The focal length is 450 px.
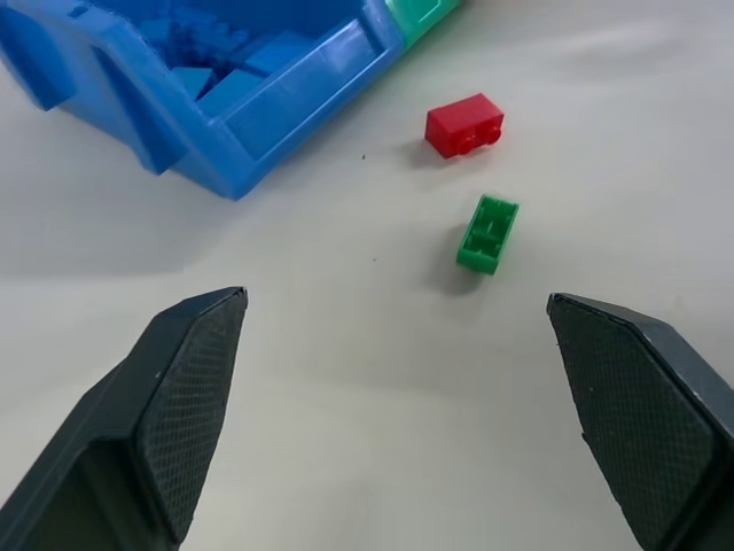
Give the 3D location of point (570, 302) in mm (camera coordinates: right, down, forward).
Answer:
(43, 5, 94)

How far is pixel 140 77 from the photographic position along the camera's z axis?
16.4 cm

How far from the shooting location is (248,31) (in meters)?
0.275

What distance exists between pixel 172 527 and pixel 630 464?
0.234ft

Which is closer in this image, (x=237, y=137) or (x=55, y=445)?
(x=55, y=445)

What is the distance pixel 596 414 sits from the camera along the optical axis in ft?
0.269

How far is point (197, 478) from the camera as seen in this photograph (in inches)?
2.91

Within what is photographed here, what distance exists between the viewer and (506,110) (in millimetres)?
243

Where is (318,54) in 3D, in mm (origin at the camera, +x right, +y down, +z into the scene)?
(-21, -103, 206)

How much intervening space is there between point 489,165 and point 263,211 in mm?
112

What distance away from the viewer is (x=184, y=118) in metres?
0.172

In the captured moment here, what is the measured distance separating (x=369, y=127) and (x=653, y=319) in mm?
196

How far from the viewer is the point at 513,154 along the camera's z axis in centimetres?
22.5

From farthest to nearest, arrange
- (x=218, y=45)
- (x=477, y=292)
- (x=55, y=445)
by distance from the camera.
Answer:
(x=218, y=45) > (x=477, y=292) > (x=55, y=445)

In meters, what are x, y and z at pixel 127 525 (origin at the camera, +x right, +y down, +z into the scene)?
(-0.032, 0.033, 0.060)

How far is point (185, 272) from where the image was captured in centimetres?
19.6

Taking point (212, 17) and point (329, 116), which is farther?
point (212, 17)

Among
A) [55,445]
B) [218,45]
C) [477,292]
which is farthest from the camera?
[218,45]

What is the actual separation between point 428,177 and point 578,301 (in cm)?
13.9

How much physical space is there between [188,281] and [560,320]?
151 millimetres

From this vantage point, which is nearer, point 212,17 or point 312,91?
point 312,91

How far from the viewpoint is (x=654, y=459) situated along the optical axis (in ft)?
0.218
